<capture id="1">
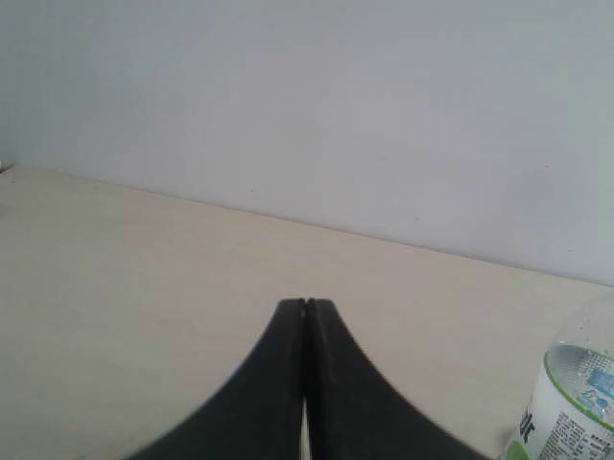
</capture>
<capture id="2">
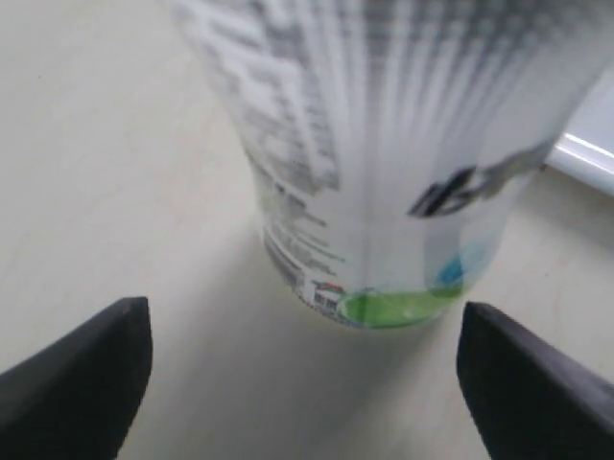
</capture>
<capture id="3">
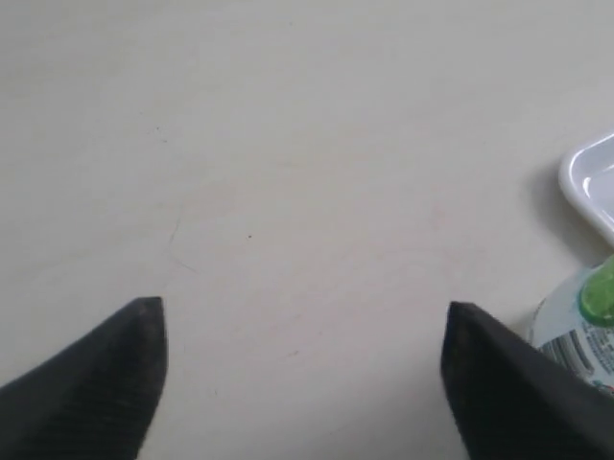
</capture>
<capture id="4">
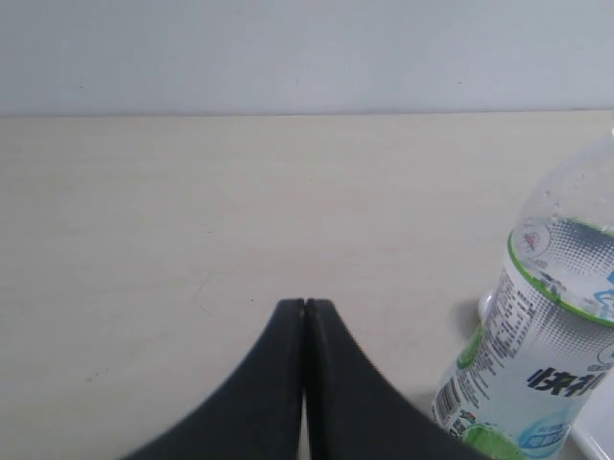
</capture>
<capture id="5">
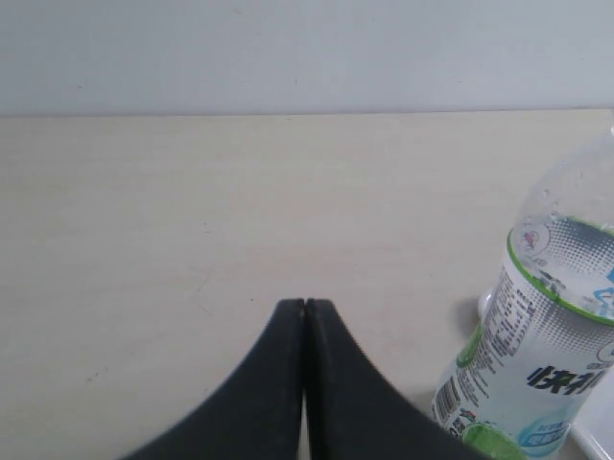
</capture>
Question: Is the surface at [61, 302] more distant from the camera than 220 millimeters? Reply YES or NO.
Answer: YES

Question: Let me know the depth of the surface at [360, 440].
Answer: Its depth is about 62 millimeters.

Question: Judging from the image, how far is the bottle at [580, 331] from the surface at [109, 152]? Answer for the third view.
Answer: It comes to 253 millimeters.

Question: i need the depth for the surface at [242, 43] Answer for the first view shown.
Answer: Close to 597 millimeters.

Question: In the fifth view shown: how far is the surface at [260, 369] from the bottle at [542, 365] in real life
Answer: Around 171 millimeters, point to point.

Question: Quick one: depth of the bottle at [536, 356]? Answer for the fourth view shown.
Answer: I'd say 206 millimeters.

